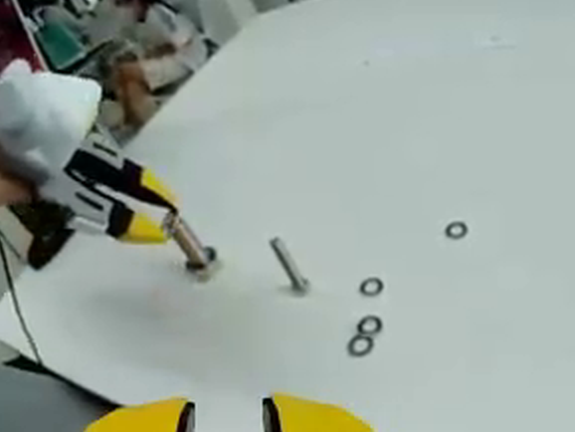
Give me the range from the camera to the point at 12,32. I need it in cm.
66.1 cm
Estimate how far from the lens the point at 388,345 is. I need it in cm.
29.2 cm
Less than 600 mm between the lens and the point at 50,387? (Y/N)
Y
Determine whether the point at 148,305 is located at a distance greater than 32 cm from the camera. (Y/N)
Y
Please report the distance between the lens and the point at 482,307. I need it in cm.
28.2 cm
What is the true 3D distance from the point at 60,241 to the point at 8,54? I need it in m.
0.447 m
